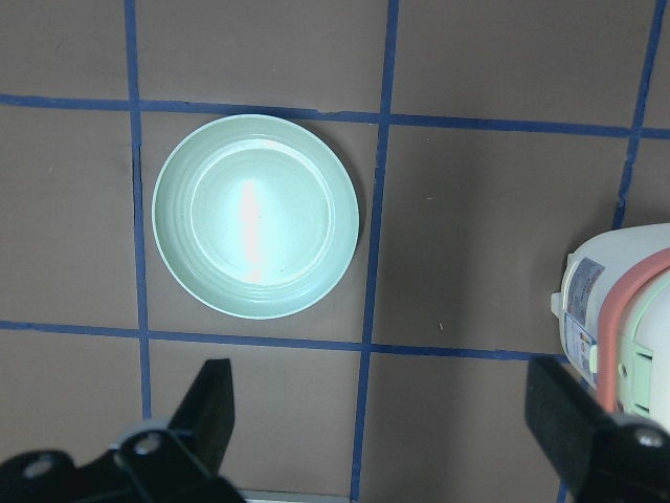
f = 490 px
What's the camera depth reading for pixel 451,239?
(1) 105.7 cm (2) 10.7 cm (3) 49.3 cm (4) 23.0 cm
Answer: (3)
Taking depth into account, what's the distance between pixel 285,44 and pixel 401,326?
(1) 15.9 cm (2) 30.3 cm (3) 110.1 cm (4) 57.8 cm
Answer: (2)
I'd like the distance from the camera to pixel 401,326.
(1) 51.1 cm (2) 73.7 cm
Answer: (1)
